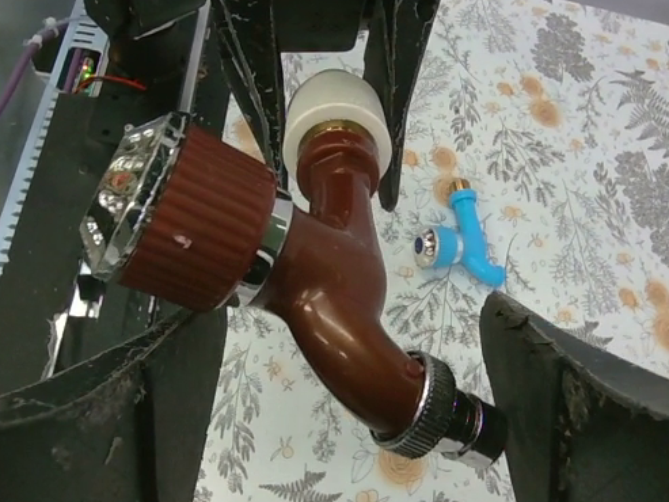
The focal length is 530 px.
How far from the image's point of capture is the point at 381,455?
416mm

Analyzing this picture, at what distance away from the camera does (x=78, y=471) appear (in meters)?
0.073

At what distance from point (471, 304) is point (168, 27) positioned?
0.371 meters

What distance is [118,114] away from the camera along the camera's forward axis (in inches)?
19.15

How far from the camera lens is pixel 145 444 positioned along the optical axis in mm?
95

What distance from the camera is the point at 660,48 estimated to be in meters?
0.712

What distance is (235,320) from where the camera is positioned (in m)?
0.439

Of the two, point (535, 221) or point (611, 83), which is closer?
point (535, 221)

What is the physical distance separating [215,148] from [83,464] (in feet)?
0.212

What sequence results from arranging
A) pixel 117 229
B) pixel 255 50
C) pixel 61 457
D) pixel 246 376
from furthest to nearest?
pixel 246 376
pixel 255 50
pixel 117 229
pixel 61 457

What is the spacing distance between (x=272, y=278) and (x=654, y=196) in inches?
24.11

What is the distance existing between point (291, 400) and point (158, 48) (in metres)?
0.329

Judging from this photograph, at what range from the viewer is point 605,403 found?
0.075m

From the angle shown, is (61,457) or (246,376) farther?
(246,376)

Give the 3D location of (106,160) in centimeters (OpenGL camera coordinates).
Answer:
(-19.8, 7.9, -46.9)

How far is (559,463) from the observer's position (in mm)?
93

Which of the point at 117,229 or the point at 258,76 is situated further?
the point at 258,76

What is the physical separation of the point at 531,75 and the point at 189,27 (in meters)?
0.400

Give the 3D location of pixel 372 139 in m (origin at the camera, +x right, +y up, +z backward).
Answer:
(0.013, 0.038, -0.178)

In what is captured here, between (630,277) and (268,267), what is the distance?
528mm

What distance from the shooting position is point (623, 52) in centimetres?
69.1

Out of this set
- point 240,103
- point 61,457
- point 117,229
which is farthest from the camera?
point 240,103

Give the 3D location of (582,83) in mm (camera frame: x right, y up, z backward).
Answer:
(313, 211, -648)
